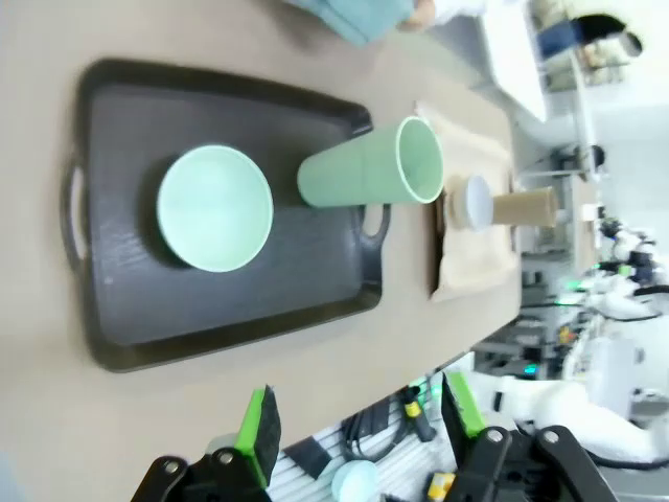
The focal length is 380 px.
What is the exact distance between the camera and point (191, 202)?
367mm

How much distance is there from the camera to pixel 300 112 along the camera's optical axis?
1.717 feet

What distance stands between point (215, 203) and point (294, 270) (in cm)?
17.7

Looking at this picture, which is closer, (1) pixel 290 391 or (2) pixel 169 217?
(2) pixel 169 217

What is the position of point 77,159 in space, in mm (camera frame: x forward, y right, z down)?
(295, -236, -94)

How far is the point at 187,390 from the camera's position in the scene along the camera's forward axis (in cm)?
39.8

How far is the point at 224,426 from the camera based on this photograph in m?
0.44

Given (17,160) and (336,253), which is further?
(336,253)

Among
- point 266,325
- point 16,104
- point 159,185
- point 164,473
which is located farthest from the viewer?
point 266,325

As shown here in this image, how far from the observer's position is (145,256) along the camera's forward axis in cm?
35.7

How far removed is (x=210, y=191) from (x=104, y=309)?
0.16 m

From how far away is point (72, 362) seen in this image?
0.962ft

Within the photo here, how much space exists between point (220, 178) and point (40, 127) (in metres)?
0.20

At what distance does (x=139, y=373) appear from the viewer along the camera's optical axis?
1.152 ft

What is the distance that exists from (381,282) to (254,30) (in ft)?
1.43

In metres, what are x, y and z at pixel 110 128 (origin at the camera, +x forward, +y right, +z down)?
(0.318, -0.217, -0.130)

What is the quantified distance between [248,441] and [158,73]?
38.2 cm

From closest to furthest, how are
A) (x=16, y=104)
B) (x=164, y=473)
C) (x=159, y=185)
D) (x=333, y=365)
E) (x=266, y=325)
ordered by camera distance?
1. (x=164, y=473)
2. (x=16, y=104)
3. (x=159, y=185)
4. (x=266, y=325)
5. (x=333, y=365)

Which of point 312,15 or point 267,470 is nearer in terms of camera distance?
point 267,470

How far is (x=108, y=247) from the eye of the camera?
0.33 metres

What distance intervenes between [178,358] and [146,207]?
162 millimetres

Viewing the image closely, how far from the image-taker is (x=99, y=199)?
0.32m

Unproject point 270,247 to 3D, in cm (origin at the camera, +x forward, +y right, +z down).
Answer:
(49.2, -7.6, -1.5)
